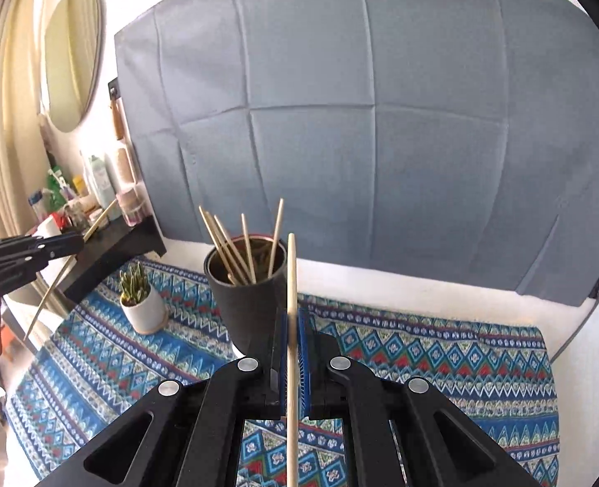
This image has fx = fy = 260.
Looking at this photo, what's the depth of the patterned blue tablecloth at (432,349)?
Close to 0.339 metres.

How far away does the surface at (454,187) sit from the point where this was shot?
Close to 0.339 metres.

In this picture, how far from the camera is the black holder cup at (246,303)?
Close to 0.275 metres.

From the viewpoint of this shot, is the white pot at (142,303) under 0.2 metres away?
Nope.

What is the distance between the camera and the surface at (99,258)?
0.494 metres, roughly.

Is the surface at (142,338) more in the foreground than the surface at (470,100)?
Nope.

